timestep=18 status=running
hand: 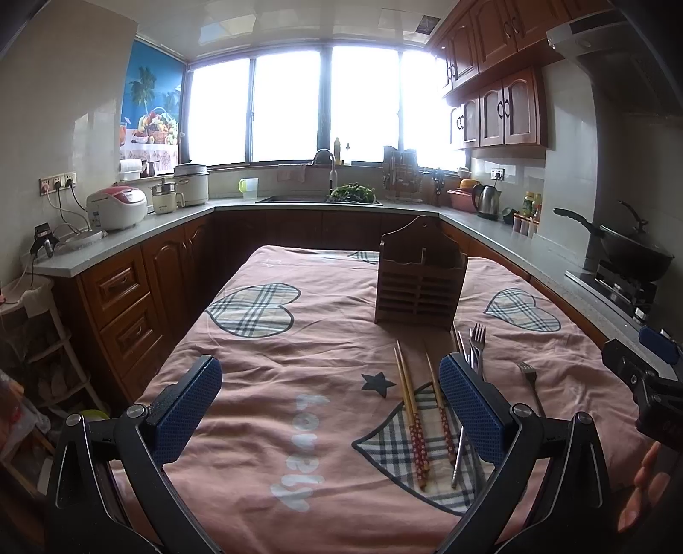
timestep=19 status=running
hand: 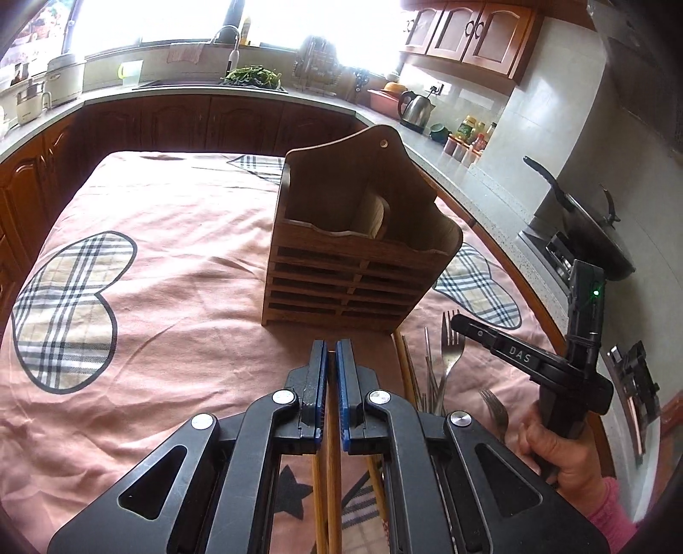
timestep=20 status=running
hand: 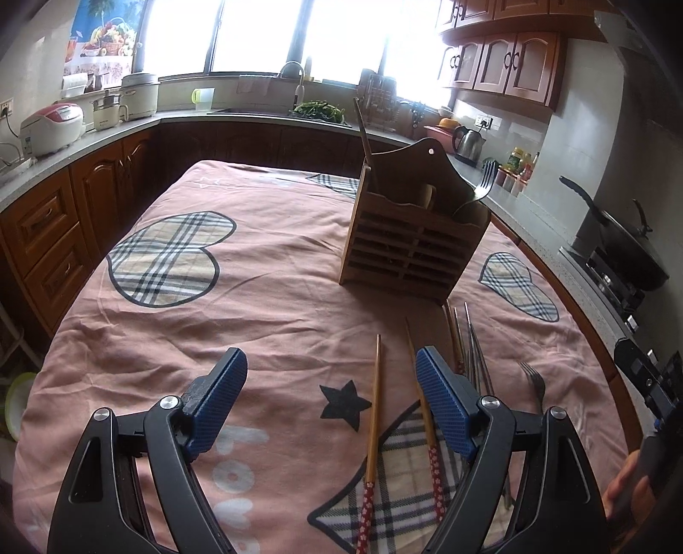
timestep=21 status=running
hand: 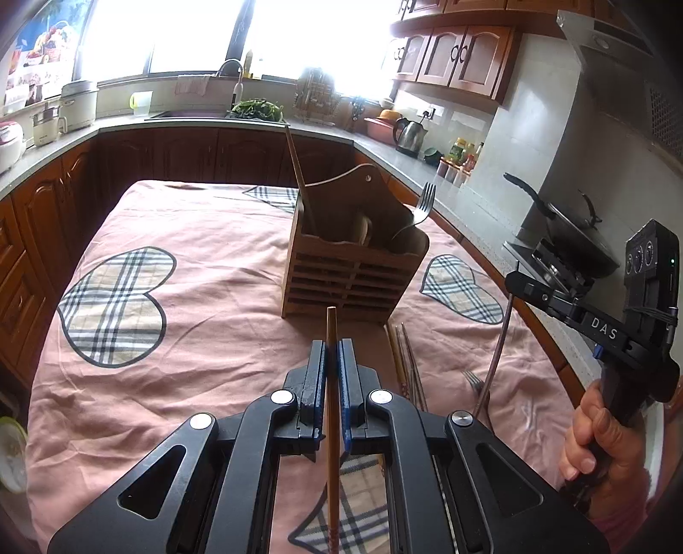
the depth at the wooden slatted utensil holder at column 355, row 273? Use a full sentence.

The distance between the lens and the wooden slatted utensil holder at column 355, row 273 is 0.29 meters.

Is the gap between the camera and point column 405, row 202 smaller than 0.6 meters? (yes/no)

No

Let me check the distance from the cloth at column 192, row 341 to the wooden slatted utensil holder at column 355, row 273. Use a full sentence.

The actual distance between the cloth at column 192, row 341 and the wooden slatted utensil holder at column 355, row 273 is close to 0.19 meters.

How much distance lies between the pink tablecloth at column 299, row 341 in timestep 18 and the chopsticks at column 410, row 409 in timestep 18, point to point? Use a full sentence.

Between the pink tablecloth at column 299, row 341 in timestep 18 and the chopsticks at column 410, row 409 in timestep 18, the distance is 0.19 meters.

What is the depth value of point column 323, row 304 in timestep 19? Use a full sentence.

Measured from the camera, point column 323, row 304 in timestep 19 is 0.23 meters away.

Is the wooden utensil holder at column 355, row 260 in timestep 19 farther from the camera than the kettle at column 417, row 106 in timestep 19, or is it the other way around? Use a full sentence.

Measured from the camera, the farther of the wooden utensil holder at column 355, row 260 in timestep 19 and the kettle at column 417, row 106 in timestep 19 is the kettle.

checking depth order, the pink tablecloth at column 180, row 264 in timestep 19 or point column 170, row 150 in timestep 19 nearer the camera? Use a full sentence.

When the pink tablecloth at column 180, row 264 in timestep 19 and point column 170, row 150 in timestep 19 are compared by distance to the camera, the closer is the pink tablecloth at column 180, row 264 in timestep 19.

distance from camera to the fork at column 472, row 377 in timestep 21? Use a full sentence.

The range from the camera to the fork at column 472, row 377 in timestep 21 is 0.31 meters.

